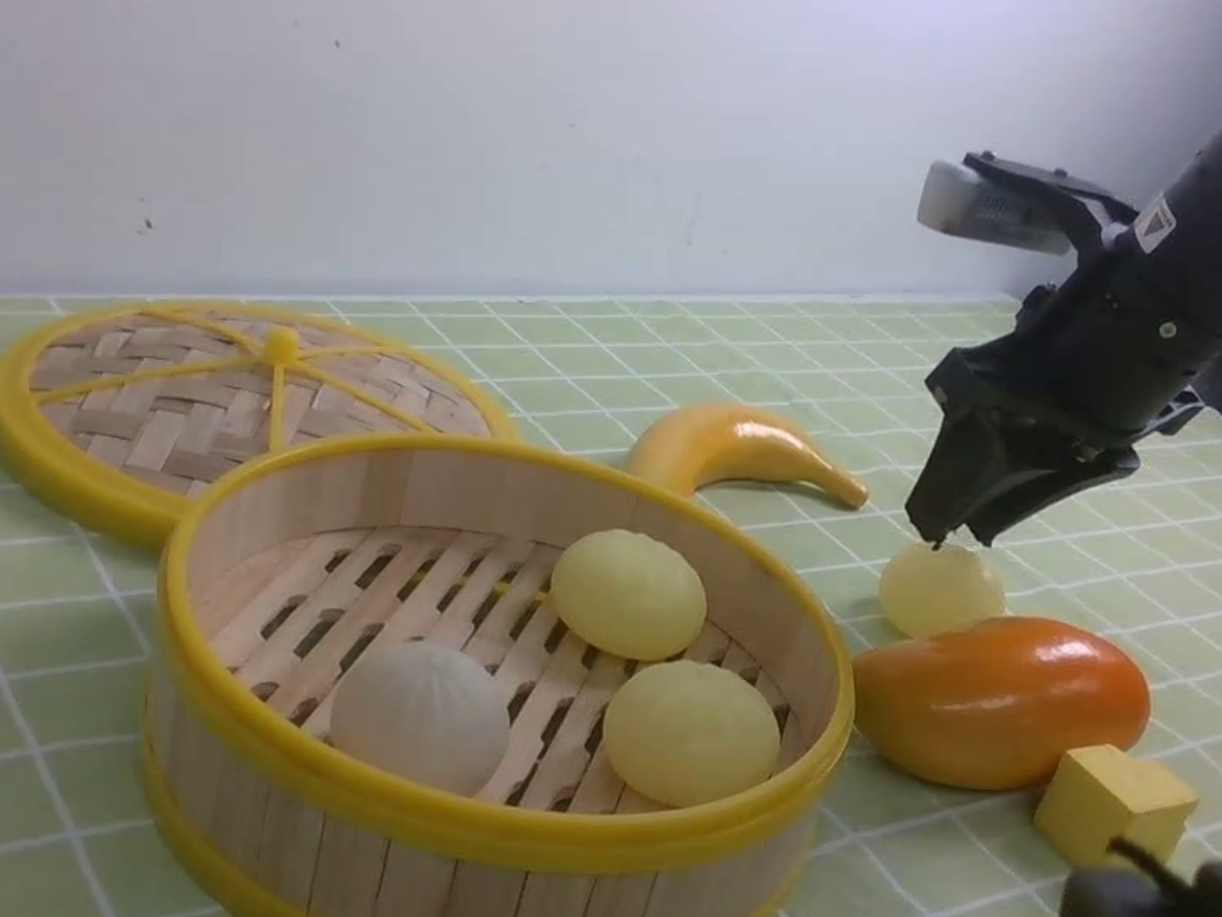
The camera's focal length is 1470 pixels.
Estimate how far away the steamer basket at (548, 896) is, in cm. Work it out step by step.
Actual size ~ 19.6 cm
Opposite edges: (150, 680), (831, 771)
Size in pixels = sqrt((831 - 150)**2 + (771 - 680)**2) = 687 px
Depth = focal length * actual size / size in pixels = 1470 * 19.6 / 687 = 41.9 cm
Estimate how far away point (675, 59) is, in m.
0.856
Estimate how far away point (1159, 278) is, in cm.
51.9
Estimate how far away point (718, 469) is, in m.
0.689
